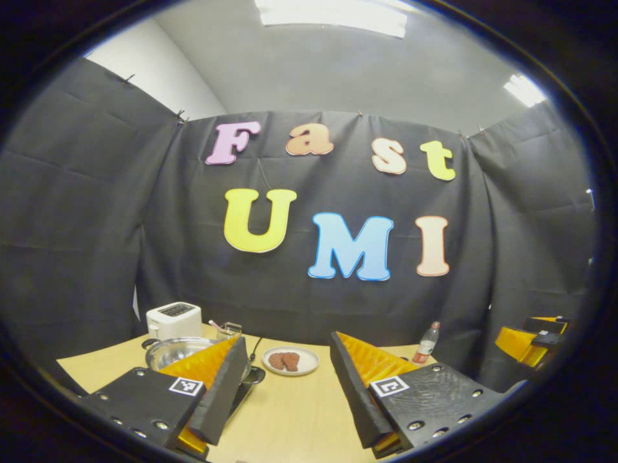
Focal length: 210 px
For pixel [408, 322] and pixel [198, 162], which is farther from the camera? It's pixel [198, 162].
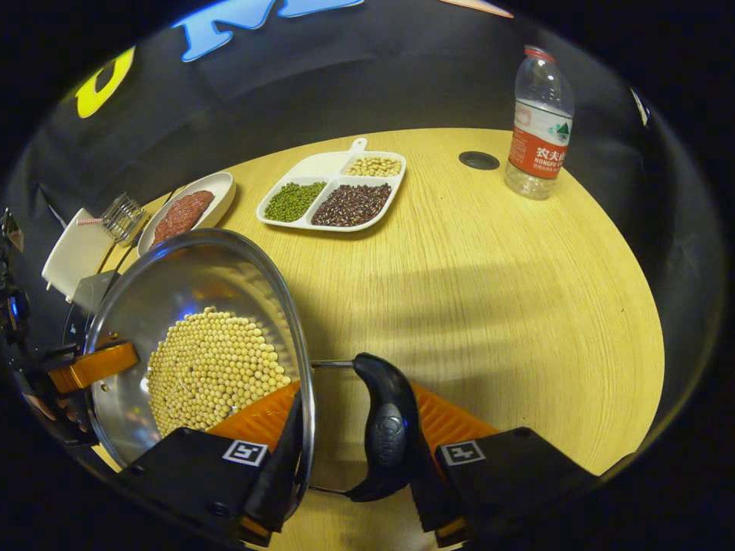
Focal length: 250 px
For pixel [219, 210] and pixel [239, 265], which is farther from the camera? It's pixel [219, 210].
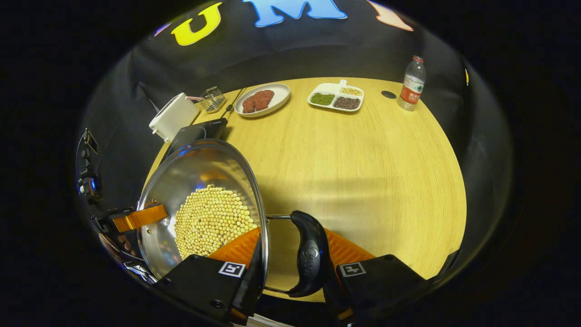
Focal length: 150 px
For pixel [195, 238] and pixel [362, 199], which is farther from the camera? It's pixel [362, 199].
